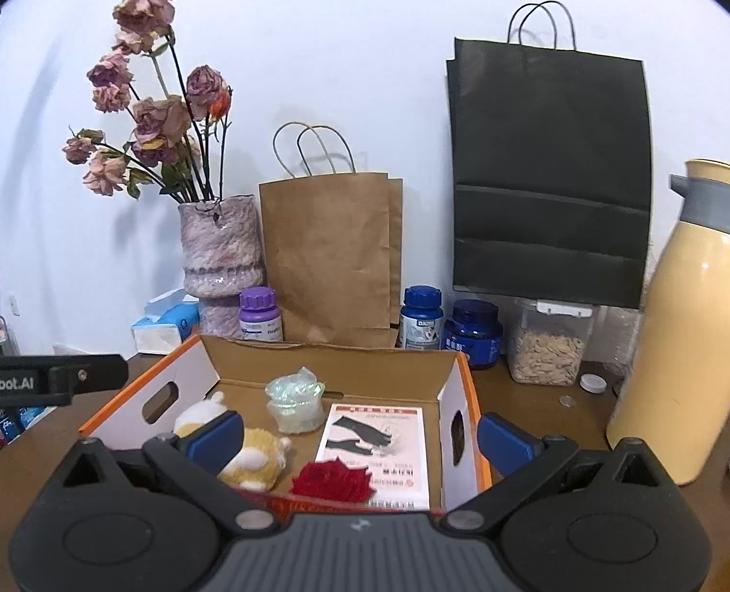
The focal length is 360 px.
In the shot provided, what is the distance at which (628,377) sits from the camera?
0.962 ft

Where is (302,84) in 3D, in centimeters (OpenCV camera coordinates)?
(-9.8, -34.7, 50.3)

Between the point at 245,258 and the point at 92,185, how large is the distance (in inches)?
10.63

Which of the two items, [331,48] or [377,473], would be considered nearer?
[377,473]

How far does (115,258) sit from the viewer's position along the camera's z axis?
2.314 feet

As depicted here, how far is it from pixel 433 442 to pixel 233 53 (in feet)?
2.24

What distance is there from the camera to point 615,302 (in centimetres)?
36.5

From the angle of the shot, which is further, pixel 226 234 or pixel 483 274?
pixel 226 234

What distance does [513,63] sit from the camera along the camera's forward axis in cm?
34.4

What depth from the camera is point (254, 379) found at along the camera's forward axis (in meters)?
0.43

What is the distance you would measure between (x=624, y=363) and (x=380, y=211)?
1.545 ft

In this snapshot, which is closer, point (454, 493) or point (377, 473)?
point (454, 493)

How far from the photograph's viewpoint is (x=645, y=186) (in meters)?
0.32

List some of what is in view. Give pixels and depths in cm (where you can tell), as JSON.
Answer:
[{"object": "printed leaflet", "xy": [378, 445], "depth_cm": 30.0}, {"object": "red flower", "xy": [334, 481], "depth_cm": 21.6}, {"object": "yellow thermos", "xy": [684, 329]}, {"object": "open cardboard box", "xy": [457, 383]}, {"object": "small clear plastic cup", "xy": [296, 403]}]

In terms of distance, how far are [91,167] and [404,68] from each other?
48.1 centimetres

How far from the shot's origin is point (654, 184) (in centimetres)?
41.1

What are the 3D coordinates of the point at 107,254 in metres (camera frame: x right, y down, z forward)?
(-0.628, -0.118, 0.710)

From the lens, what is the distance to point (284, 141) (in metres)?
0.54
